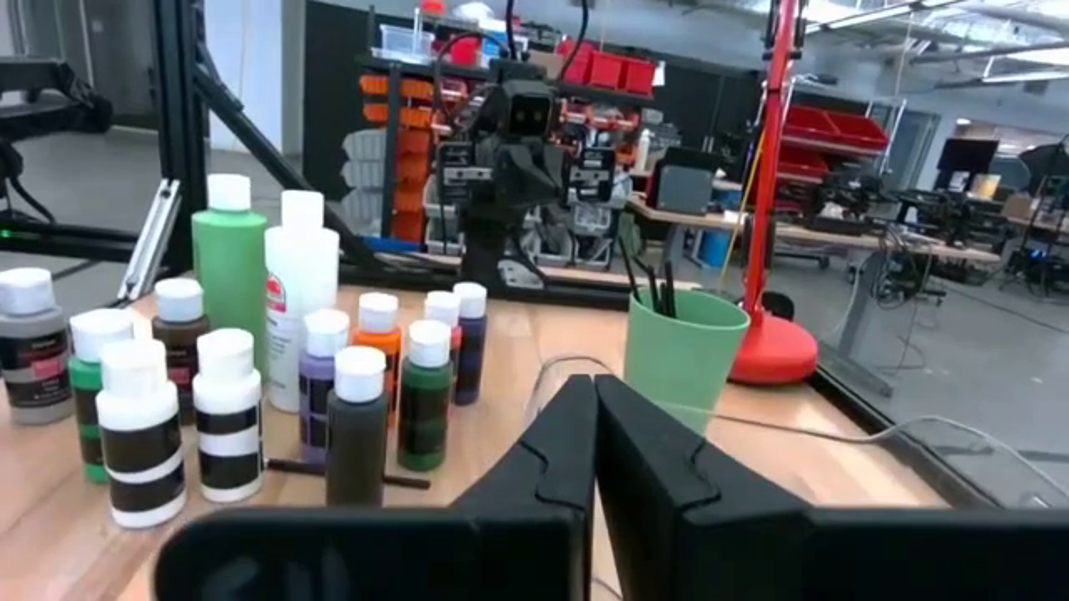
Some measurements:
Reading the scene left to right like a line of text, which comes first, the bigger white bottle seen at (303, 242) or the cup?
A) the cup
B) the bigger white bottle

B)

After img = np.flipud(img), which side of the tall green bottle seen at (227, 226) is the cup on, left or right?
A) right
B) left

A)

